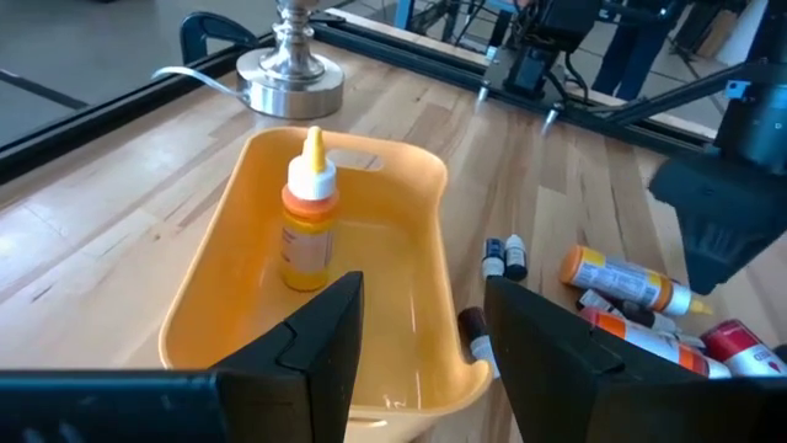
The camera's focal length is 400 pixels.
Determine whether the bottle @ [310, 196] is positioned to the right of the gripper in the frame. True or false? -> false
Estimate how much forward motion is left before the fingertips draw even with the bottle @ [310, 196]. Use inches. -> approx. 4.9 inches
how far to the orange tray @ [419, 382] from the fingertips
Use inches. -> approx. 6.4 inches
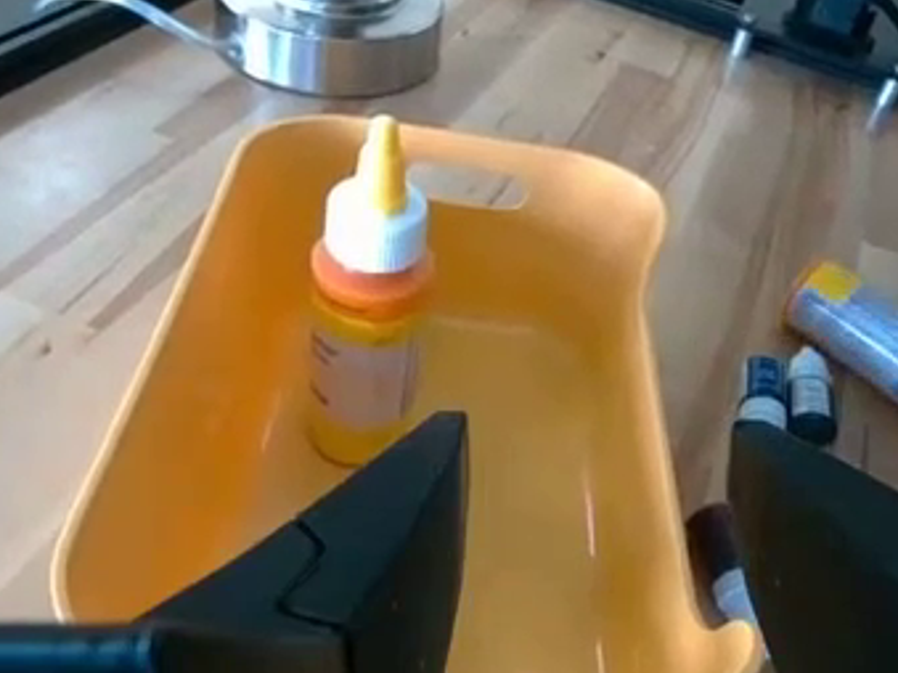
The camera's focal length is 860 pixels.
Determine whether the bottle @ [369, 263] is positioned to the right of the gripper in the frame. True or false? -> false
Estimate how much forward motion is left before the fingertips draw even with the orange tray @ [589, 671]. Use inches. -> approx. 4.0 inches
